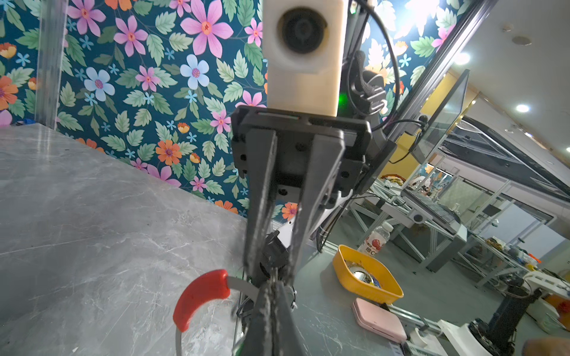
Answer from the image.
Ranking the bottle at (377, 240) and the yellow bowl at (390, 293) by depth, the farther comes out as the bottle.
The estimated depth of the pink case at (375, 319) from the camera is 0.578 m.
The yellow bowl at (390, 293) and the bottle at (377, 240) sit about 0.220 m from each other.
The true length of the pink case at (375, 319), not its pixel size, is 0.169 m.
